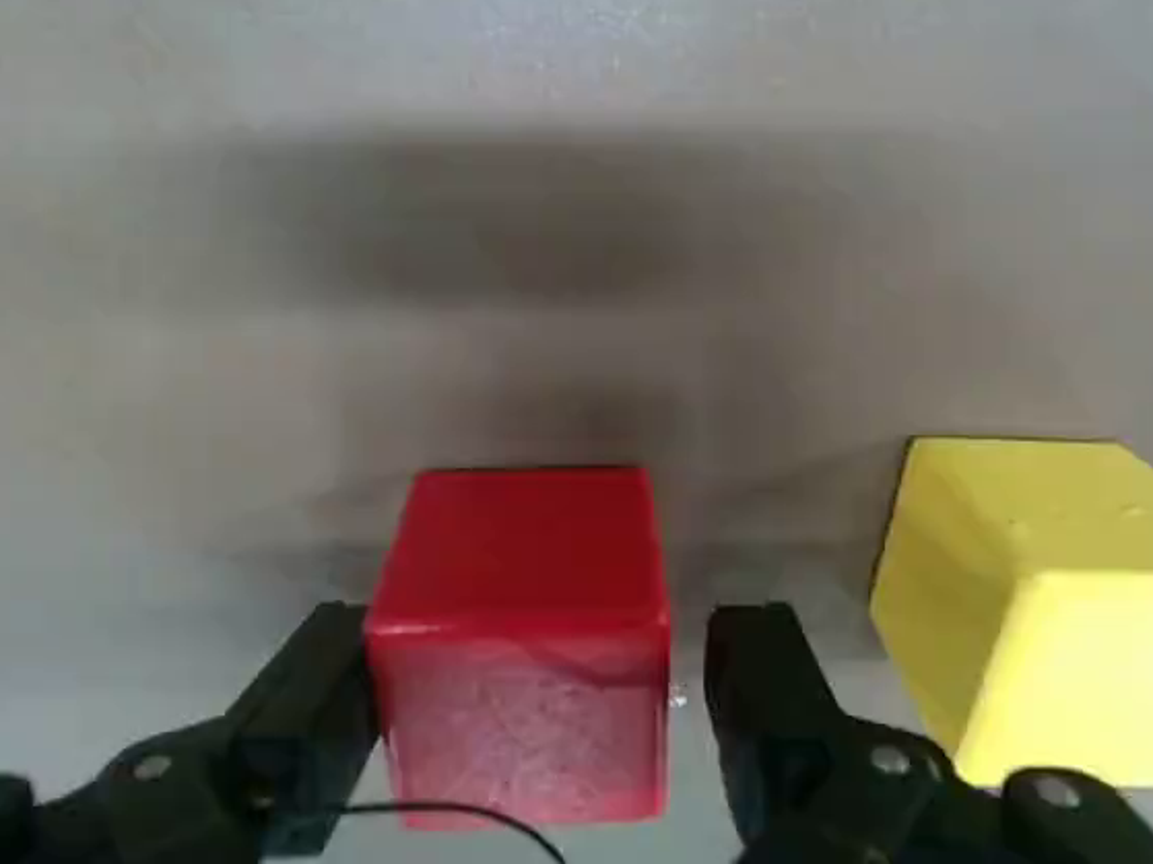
How far should the jaws open to grab the red cube located at (518, 611), in mm? Leave out the unit.
=> 46
What depth would a depth sensor at the camera report for the yellow cube located at (1069, 611), in mm? Leave out the unit.
=> 130
Need depth of the red cube located at (518, 611) from the camera. [mm] Leave out the unit.
=> 123
